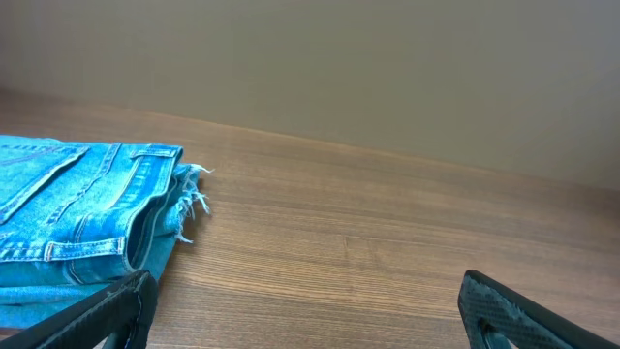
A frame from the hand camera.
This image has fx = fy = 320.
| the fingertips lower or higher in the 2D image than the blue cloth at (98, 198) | lower |
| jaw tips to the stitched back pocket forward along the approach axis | 9 inches |
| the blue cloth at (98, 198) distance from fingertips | 11 inches |
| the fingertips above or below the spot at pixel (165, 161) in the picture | below |
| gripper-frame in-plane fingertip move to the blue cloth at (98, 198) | left by 8 inches; down by 3 inches |
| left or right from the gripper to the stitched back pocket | left |
